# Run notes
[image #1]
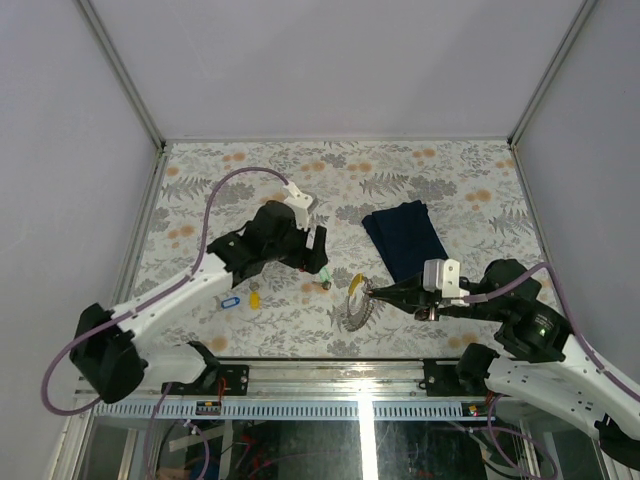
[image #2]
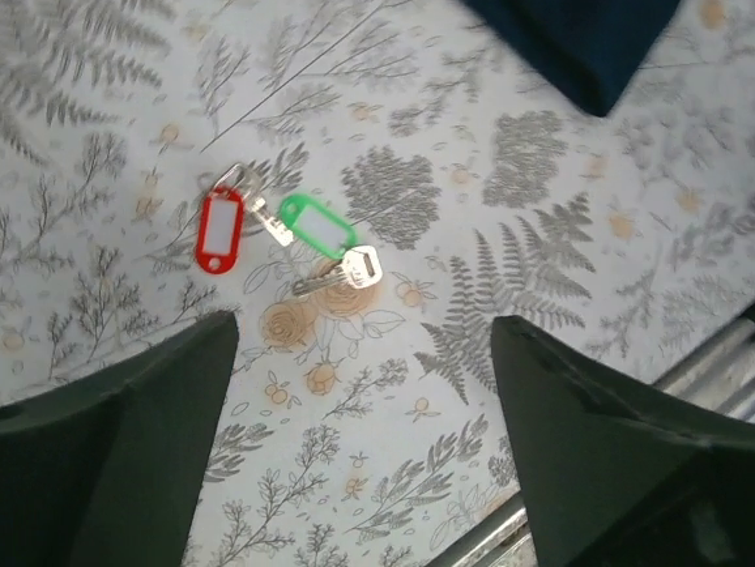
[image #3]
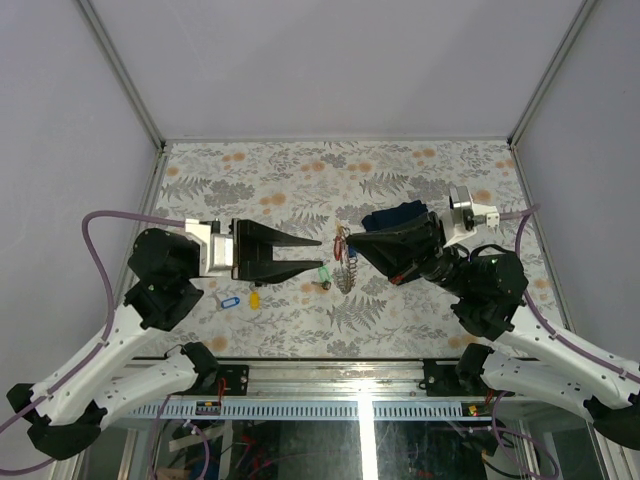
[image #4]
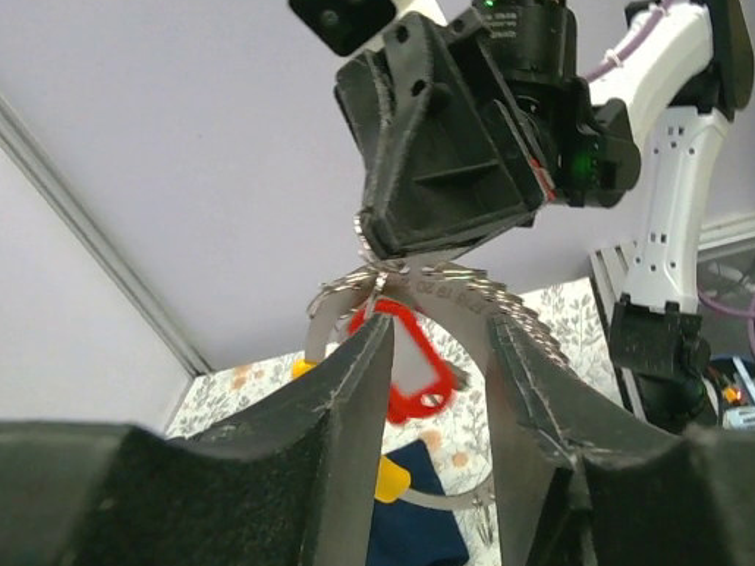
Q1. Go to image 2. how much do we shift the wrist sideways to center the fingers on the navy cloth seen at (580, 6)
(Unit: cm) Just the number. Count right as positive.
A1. 12.6

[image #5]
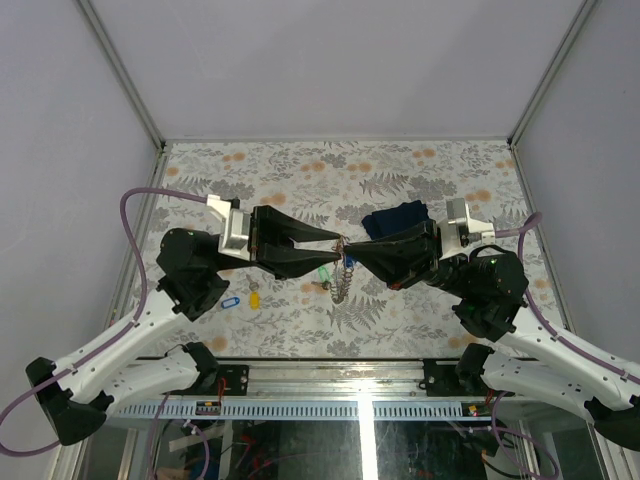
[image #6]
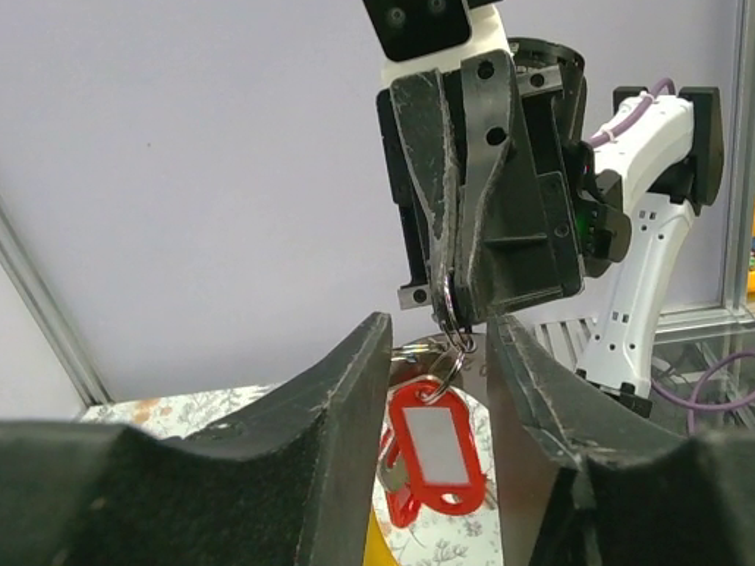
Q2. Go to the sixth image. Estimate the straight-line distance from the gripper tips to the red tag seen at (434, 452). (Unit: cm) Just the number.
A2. 3.6

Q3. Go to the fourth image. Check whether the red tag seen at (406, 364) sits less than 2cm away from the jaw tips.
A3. no

